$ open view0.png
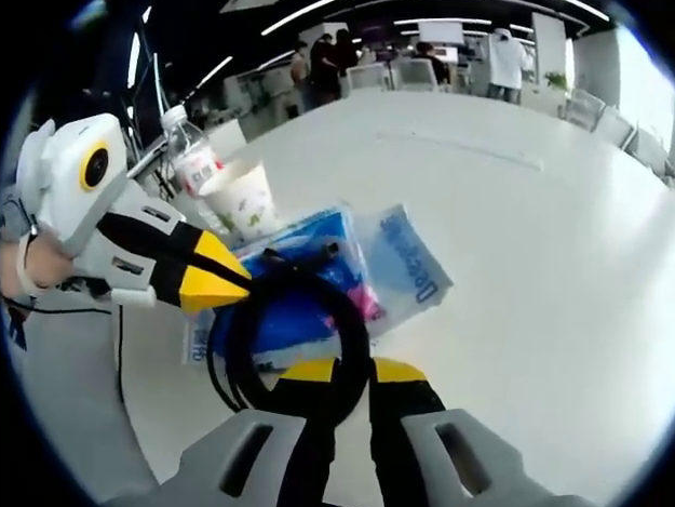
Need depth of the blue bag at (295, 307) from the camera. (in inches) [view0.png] Somewhere near 5.8 inches.
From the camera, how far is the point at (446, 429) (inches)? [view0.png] The depth is 1.8 inches.
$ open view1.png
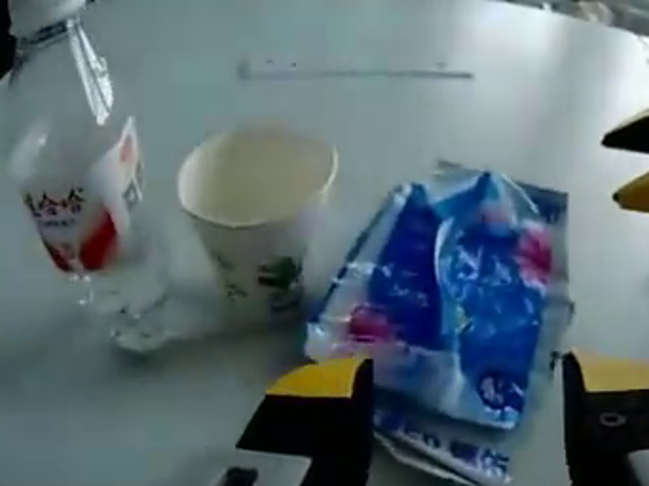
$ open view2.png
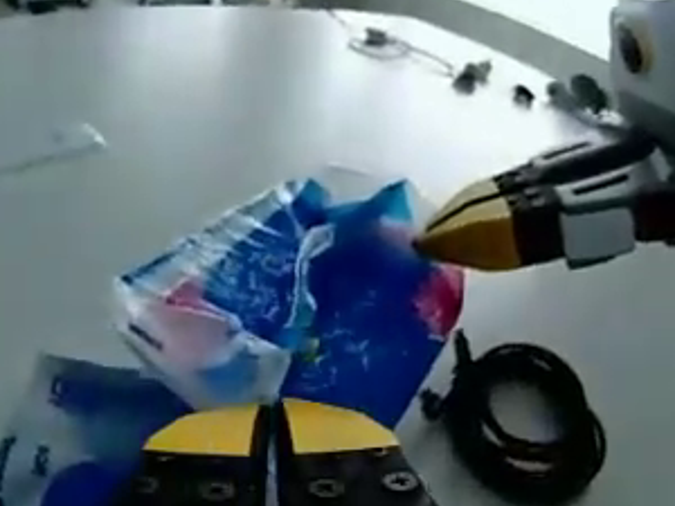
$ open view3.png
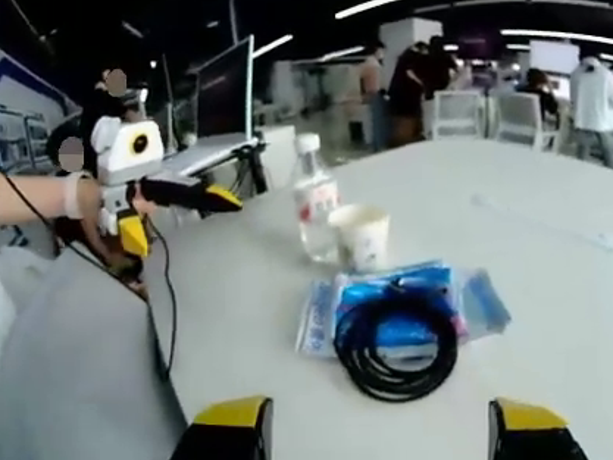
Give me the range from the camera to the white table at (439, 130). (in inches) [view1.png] It's roughly 14.0 inches from the lens.
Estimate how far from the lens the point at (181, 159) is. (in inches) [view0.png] Approximately 7.7 inches.
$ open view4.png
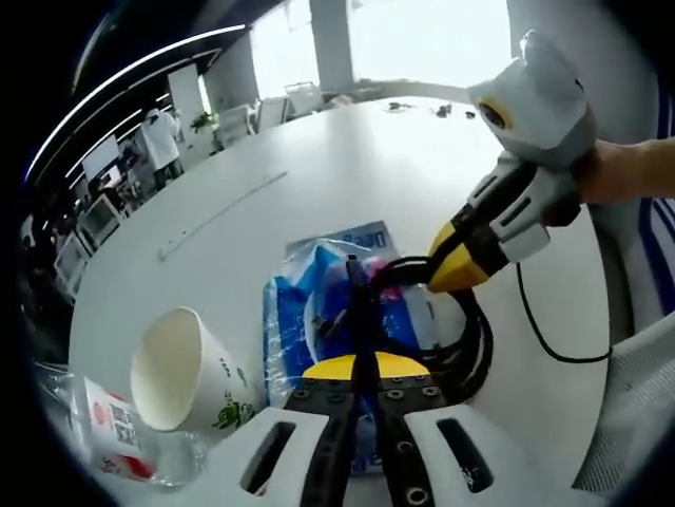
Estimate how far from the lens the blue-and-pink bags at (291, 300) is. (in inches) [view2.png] Maybe 6.4 inches.
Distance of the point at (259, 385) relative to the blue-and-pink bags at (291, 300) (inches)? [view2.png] They're about 1.5 inches apart.
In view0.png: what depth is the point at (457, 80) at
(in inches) Close to 72.9 inches.
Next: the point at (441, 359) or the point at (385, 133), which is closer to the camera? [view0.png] The point at (441, 359) is nearer the lens.
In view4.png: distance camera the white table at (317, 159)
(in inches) The white table at (317, 159) sits about 17.3 inches away.
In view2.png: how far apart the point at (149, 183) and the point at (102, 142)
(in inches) Just about 3.3 inches.
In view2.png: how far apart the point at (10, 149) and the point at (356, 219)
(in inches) I'd say 13.4 inches.
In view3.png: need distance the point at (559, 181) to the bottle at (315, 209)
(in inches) I get 24.7 inches.
